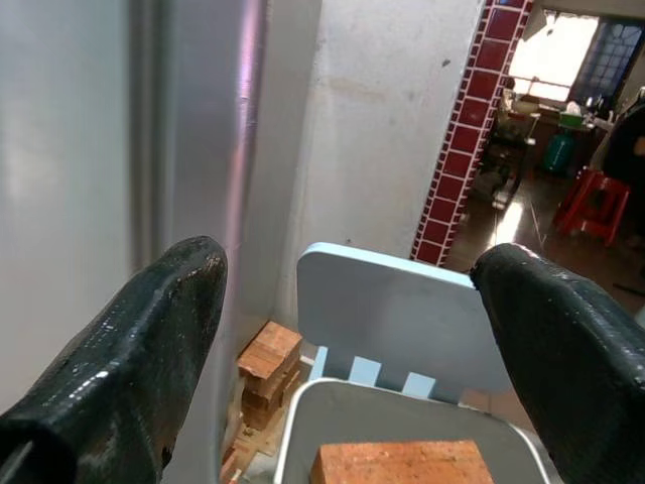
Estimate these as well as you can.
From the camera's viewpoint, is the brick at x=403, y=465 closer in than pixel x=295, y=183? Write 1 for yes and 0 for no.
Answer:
1
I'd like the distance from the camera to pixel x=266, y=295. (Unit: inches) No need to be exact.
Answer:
41 inches
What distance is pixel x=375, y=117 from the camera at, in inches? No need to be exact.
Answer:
36 inches
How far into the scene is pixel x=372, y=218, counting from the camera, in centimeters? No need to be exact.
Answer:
97 centimeters
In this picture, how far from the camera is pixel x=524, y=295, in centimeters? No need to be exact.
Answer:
8 centimeters
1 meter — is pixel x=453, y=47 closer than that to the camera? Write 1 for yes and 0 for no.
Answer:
1
